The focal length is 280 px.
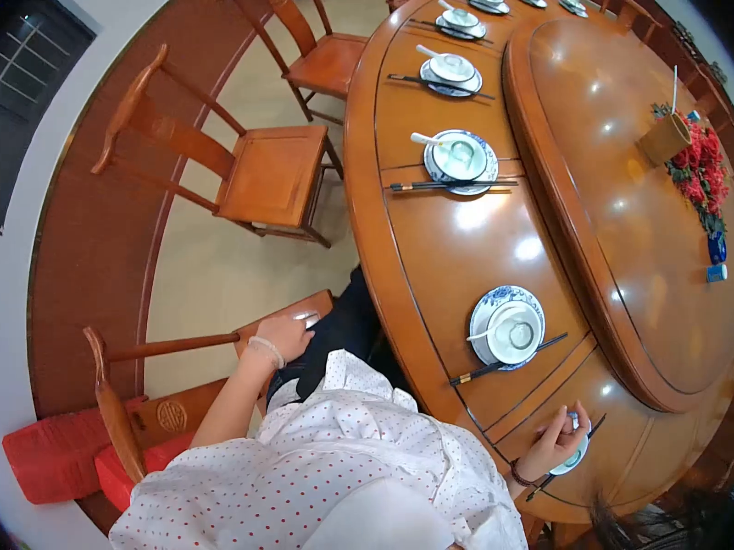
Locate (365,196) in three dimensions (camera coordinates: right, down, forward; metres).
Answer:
(-0.002, -0.159, 0.558)

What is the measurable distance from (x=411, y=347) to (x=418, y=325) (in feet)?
0.139

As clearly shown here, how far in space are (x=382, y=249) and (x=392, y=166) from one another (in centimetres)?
19.1

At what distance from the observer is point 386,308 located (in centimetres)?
52.0

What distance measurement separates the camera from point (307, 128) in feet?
3.365

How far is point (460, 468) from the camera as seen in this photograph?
7.82 inches

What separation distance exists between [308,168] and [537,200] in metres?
0.780

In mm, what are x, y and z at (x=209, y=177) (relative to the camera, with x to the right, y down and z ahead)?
(-916, -578, 1386)

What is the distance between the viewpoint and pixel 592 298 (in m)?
0.435

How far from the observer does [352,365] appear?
430 mm

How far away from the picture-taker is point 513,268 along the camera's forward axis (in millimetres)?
910

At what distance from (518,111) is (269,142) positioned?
93.5 centimetres

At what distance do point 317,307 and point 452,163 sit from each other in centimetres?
56.6

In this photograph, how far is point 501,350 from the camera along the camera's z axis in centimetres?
46.0

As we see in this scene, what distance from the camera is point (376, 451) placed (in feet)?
0.553

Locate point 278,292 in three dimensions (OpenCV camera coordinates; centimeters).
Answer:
(-42.0, 8.4, 129.9)

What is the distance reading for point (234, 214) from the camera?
1000mm
